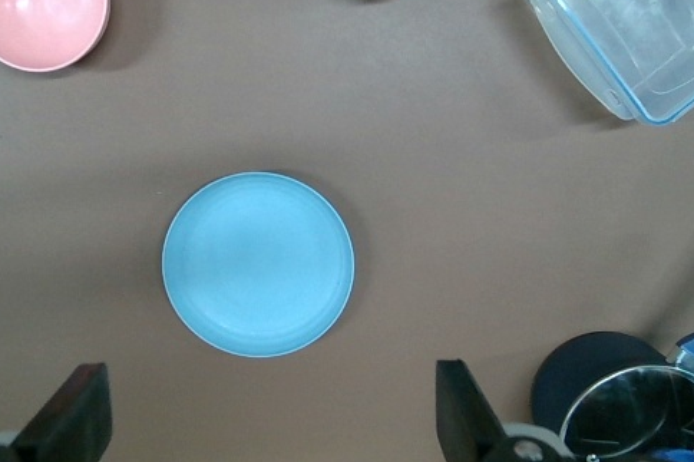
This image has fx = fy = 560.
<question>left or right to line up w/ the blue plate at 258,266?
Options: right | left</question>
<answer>left</answer>
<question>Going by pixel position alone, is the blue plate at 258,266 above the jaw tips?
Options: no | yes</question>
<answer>yes</answer>
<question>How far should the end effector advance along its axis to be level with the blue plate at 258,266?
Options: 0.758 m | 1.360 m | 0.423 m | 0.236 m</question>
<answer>0.423 m</answer>
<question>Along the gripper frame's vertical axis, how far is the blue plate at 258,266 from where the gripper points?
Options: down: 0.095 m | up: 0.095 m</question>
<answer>down: 0.095 m</answer>
